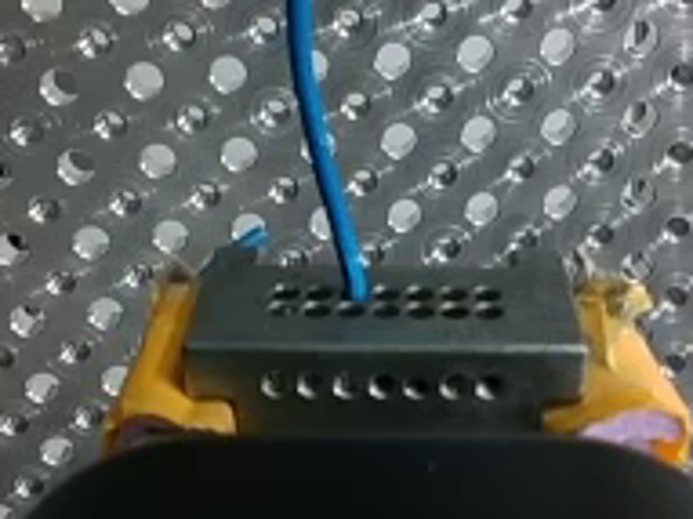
**Please tell me the depth of the spot at (92, 63) as seen from the camera. Measure in inches.**
around 10.3 in

**How far is the spot at (67, 422) from the spot at (92, 63) (inches)?**
around 4.0 in

**Camera distance of the spot at (273, 459) (inches)?**
around 3.3 in

**Looking at this photo, is the spot at (687, 509) or the spot at (67, 422) farther from where the picture was taken?**
the spot at (67, 422)

**How far into the scene is the spot at (128, 462), counting from the camera (inches)?**
around 3.4 in

